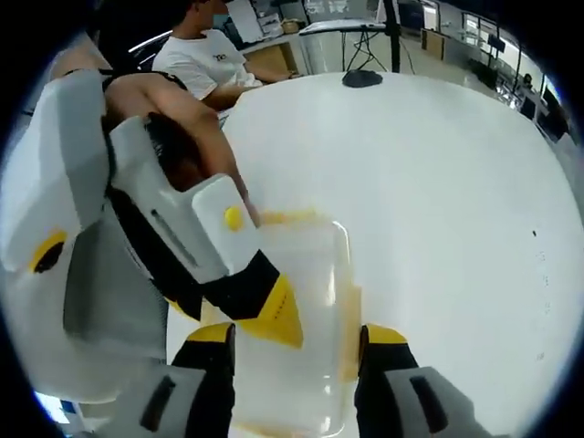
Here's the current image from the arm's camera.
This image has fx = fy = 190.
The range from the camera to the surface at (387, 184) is 21.5 centimeters.
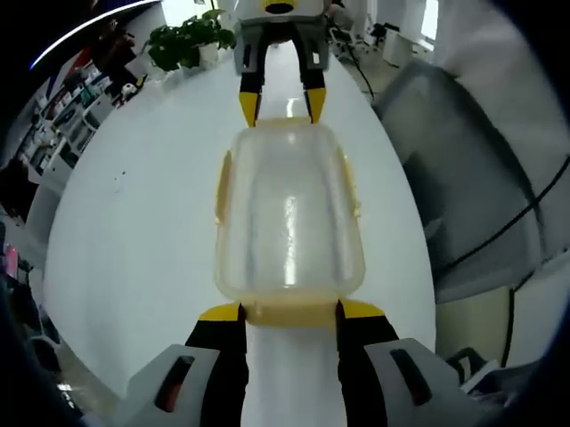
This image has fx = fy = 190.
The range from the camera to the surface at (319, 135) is 17.8 centimeters.
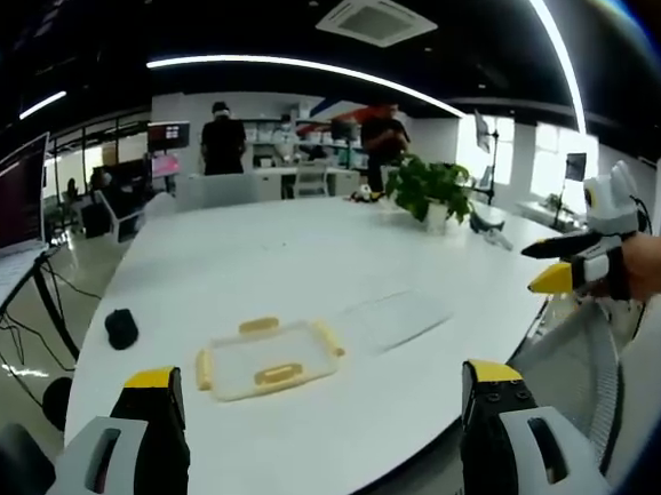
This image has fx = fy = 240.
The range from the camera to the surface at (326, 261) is 60.6 centimeters.
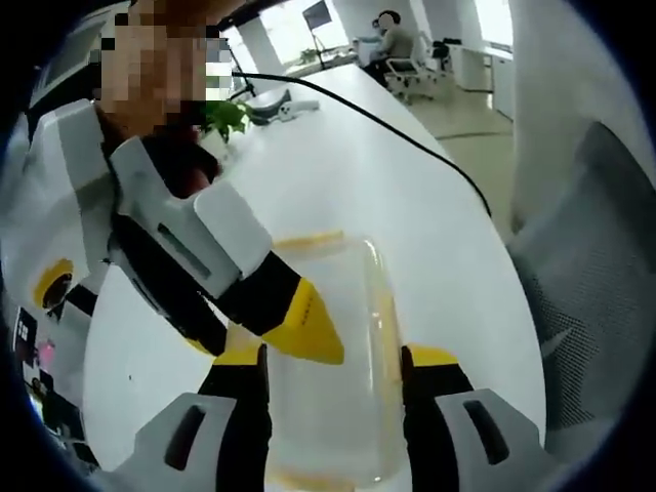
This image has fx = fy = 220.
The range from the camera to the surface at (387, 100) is 48.4 centimeters.
